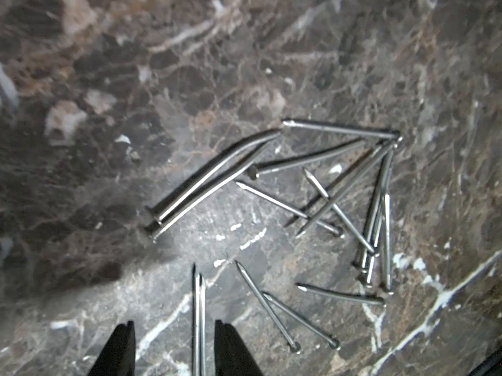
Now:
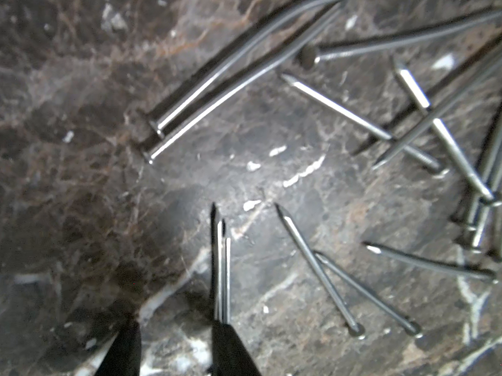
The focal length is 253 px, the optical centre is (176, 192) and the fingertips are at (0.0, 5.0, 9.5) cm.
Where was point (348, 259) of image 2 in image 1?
[286, 295]
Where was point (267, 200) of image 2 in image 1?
[230, 259]
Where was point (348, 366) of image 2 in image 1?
out of view
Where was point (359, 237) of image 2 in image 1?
[293, 280]
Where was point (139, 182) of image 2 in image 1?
[144, 252]
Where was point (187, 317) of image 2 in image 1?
[174, 345]
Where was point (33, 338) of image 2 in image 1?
[59, 370]
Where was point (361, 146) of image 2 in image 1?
[289, 221]
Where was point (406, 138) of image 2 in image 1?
[317, 215]
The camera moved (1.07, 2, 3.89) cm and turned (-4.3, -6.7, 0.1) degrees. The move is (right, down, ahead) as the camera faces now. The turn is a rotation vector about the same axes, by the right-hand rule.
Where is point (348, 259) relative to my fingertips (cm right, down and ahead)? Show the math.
Match in image 1: (286, 295)
Lens distortion: small
Without the rotation = (286, 295) rotated by (4.3, 6.7, -0.1) degrees = (320, 279)
Parallax in x = 320 - 348 = -28 px
Pixels from centre = 320 - 176 = 144 px
Depth = (focal length · move right - pixels from centre · move ahead) / parallax = (253 · 1.07 - 144 · 3.89) / (-28) = (270.71 - 560.16) / (-28) = -289.45 / (-28) = 10.3 cm
Right of the camera = (x - centre x) · depth / focal length = (348 - 176) · 10.3 / 253 = 7.0 cm
Down from the camera = (y - centre y) · depth / focal length = (259 - 192) · 10.3 / 253 = 2.7 cm
Offset = (right, down, depth) - fingertips = (7.0, 2.7, 10.3) - (0.0, 5.0, 9.5) = (7.0, -2.3, 0.8) cm
Between the fingers? no
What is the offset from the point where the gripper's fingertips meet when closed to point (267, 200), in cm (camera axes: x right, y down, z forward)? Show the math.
Match in image 1: (230, 259)
Lens distortion: small, but non-square pixels can throw off triangulation
Depth by eye ≈ 9.0 cm
Right of the camera = (x - centre x) · depth / focal length = (267 - 176) · 9.0 / 253 = 3.2 cm
Down from the camera = (y - centre y) · depth / focal length = (200 - 192) · 9.0 / 253 = 0.3 cm
Offset = (right, down, depth) - fingertips = (3.2, 0.3, 9.0) - (0.0, 5.0, 9.5) = (3.2, -4.7, -0.5) cm
Between the fingers? no
